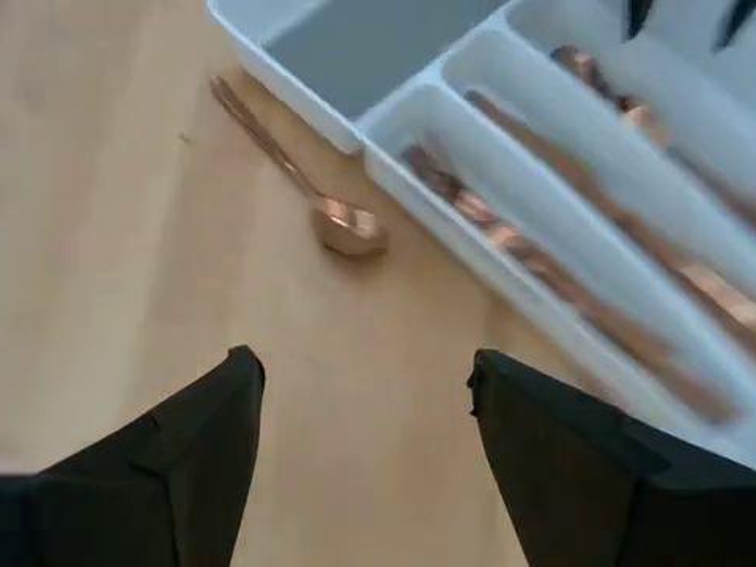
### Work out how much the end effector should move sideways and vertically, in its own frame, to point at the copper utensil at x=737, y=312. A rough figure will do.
right by 21 centimeters, down by 5 centimeters

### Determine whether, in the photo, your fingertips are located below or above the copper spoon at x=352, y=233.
below

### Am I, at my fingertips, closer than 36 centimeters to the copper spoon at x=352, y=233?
yes

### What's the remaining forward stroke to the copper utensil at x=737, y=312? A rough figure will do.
16 centimeters

